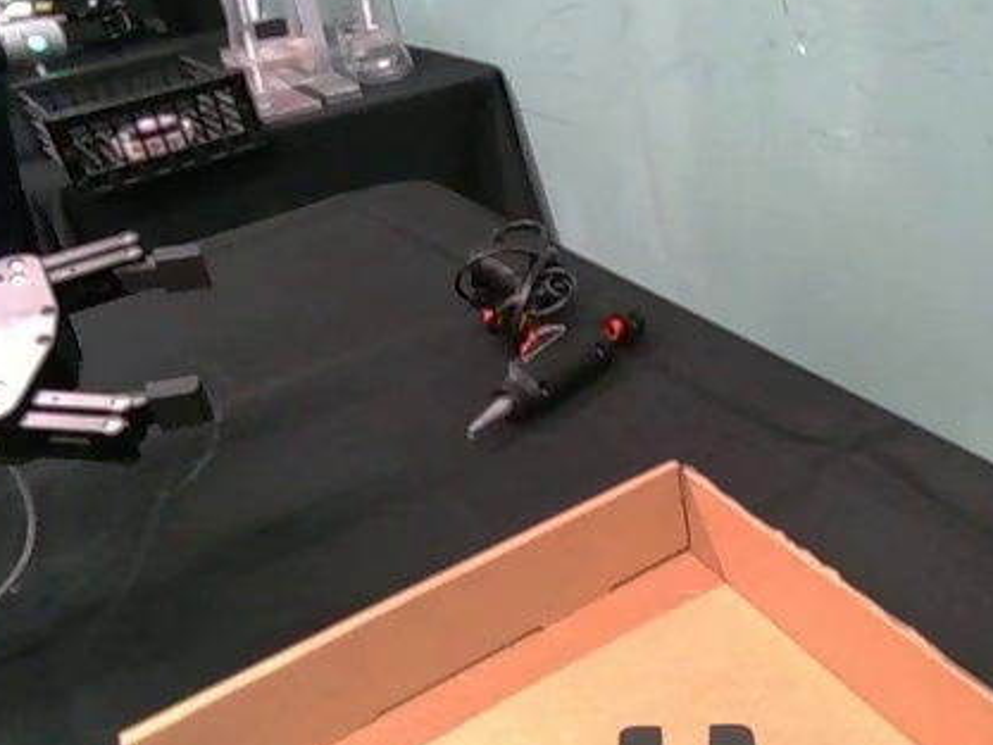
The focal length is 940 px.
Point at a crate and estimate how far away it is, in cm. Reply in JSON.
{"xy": [127, 122], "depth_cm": 103.4}
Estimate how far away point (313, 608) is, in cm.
37.0
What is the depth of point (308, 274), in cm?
67.6
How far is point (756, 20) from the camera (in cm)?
80.9
